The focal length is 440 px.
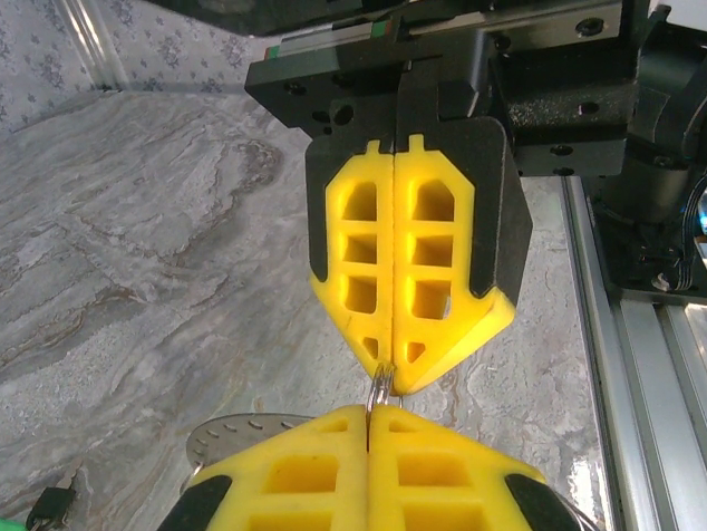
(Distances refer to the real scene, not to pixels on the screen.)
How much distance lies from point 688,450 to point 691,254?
0.517ft

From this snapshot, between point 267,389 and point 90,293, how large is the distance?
18.5cm

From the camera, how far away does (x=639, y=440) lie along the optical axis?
0.787 feet

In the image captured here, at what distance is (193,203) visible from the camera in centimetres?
44.0

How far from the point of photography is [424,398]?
0.266 m

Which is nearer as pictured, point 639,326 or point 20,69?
point 639,326

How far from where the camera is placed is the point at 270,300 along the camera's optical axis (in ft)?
1.102

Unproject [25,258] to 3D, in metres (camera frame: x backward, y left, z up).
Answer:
(-0.398, 0.299, 0.007)

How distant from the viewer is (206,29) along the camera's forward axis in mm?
678

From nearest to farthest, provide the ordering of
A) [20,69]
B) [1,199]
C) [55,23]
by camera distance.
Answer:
1. [1,199]
2. [20,69]
3. [55,23]

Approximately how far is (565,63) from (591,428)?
21.4 cm

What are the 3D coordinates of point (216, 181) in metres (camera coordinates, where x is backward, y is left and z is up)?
(-0.470, 0.146, 0.090)

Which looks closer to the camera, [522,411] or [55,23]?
[522,411]

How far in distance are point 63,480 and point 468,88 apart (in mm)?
290

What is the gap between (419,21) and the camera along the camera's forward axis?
4.24 inches

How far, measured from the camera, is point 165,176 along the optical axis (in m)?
0.484

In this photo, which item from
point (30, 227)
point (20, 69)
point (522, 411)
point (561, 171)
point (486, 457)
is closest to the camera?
point (486, 457)

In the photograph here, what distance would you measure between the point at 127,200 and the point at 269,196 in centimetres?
15.1

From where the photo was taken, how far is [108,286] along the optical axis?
36.2 cm

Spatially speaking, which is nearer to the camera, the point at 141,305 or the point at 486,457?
the point at 486,457

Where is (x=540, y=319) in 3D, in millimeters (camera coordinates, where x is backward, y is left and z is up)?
(-303, -131, -38)

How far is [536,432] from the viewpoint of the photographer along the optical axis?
24.6 cm

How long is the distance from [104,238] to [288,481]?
16.11 inches
